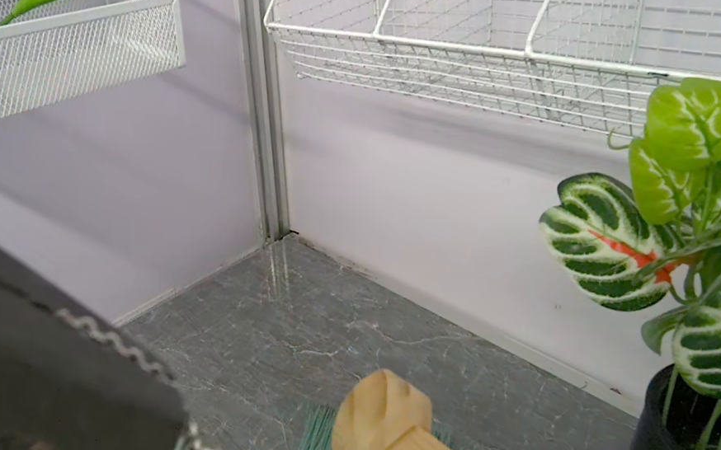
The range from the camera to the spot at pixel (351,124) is 674 mm.
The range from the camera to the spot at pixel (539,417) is 521 mm.
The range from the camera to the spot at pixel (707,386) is 249 mm.
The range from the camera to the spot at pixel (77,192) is 579 mm.
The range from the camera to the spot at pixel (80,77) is 400 mm.
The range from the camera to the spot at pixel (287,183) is 787 mm.
